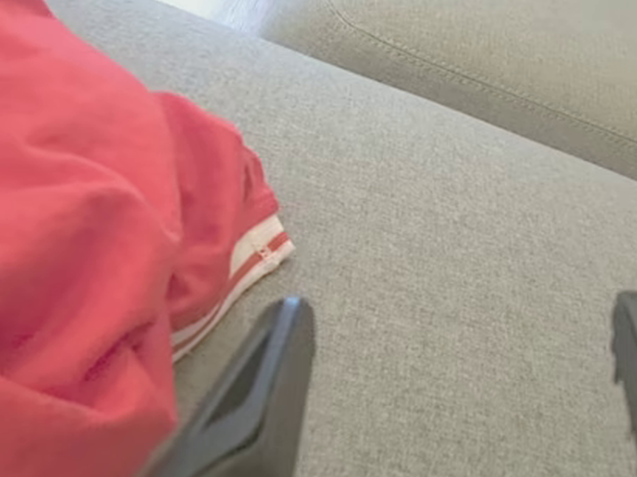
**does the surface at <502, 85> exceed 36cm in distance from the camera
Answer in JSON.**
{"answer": true}

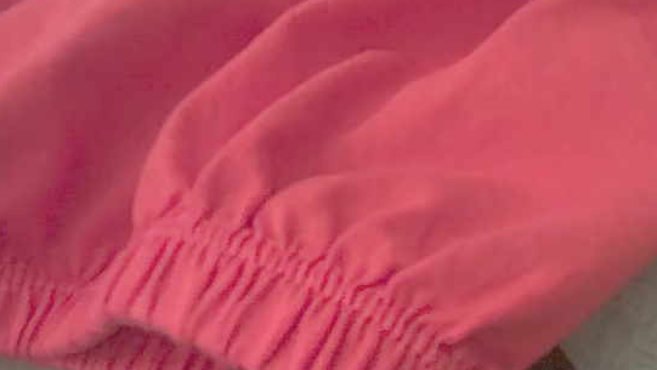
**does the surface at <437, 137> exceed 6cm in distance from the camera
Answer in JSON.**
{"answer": true}

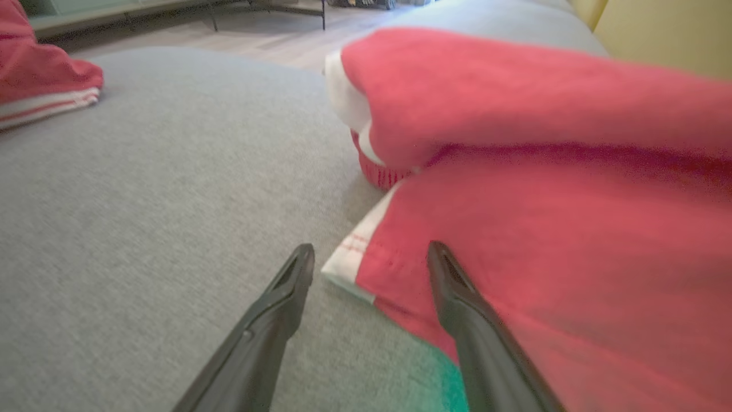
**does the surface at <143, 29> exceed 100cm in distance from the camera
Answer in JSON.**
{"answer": true}

